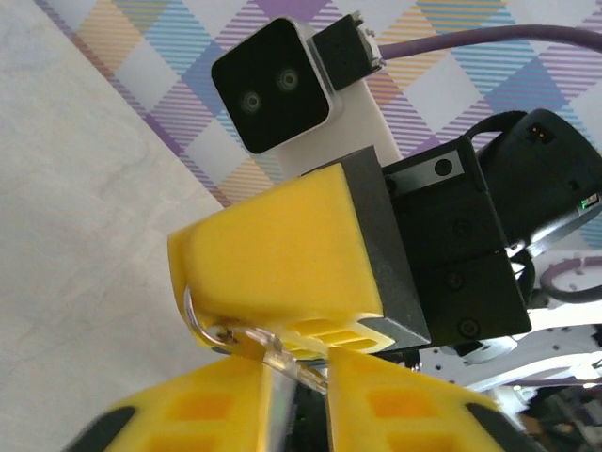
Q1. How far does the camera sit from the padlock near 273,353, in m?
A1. I'd say 0.081 metres.

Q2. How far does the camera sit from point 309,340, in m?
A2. I'd say 0.085 metres.

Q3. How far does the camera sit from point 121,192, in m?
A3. I'd say 0.459 metres.

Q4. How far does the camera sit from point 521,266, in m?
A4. I'd say 0.195 metres.

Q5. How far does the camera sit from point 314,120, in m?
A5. I'd say 0.142 metres.

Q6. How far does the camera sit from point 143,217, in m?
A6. I'd say 0.464 metres.

